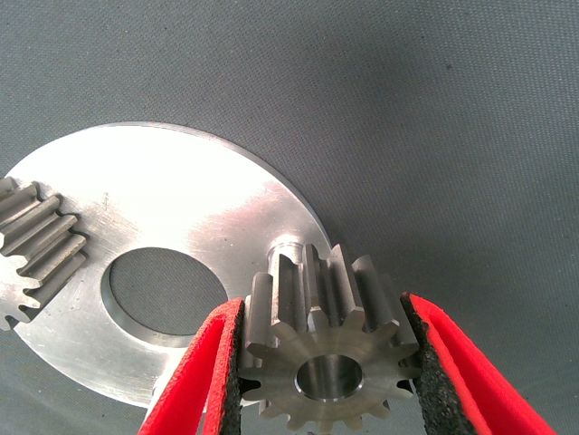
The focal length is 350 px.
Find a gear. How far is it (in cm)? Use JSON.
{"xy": [330, 343], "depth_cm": 7.4}
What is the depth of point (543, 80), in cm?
10.4
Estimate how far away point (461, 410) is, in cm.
6.1
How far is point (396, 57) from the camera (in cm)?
10.1
